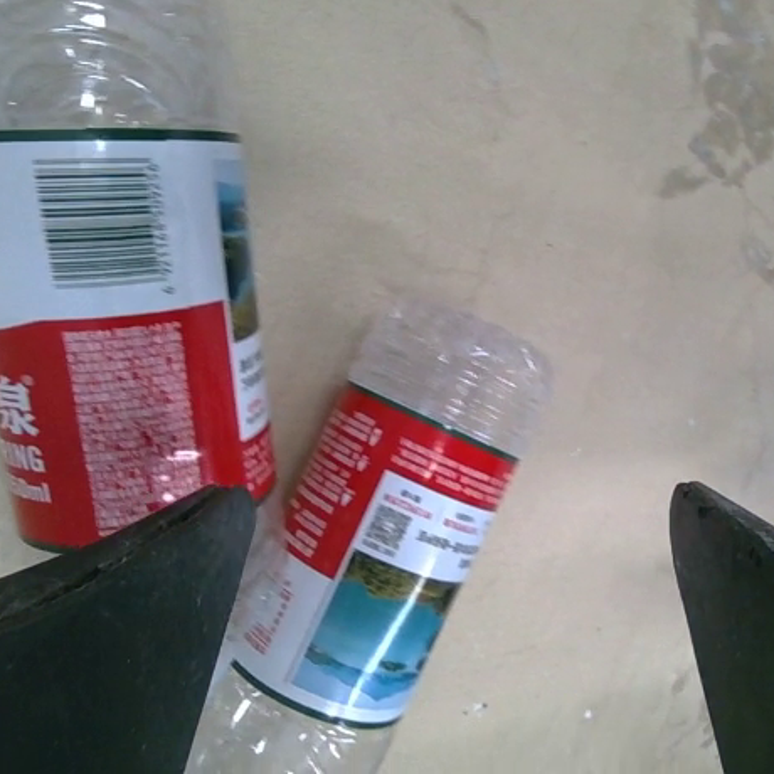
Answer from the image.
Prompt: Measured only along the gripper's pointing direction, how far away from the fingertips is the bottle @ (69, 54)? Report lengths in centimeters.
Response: Close to 10.4 cm.

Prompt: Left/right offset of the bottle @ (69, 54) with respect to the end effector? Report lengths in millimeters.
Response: Maybe 102 mm to the left.

